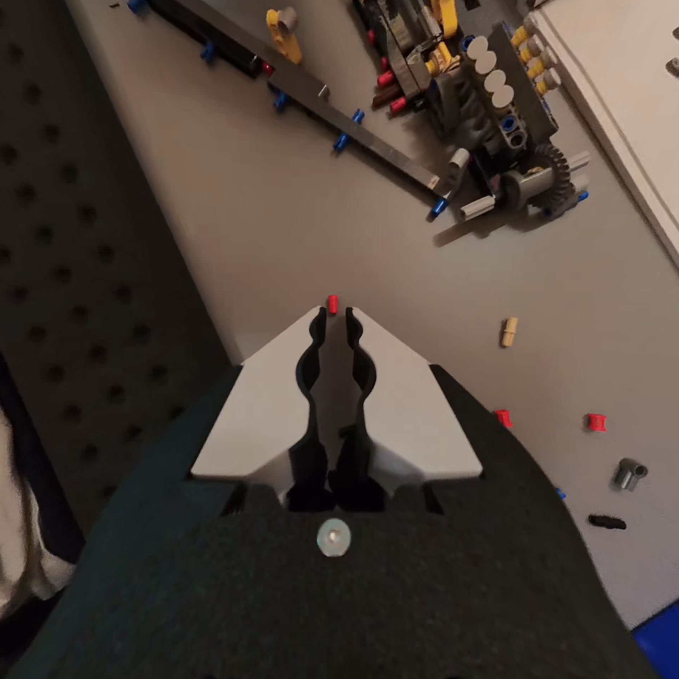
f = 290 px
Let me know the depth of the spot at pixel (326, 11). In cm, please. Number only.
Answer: 16.1
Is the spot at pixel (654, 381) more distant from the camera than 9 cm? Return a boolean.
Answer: true
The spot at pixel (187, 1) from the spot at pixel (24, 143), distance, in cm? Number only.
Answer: 11.3
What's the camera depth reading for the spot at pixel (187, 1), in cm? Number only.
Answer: 15.5
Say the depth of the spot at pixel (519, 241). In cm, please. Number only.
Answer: 15.9
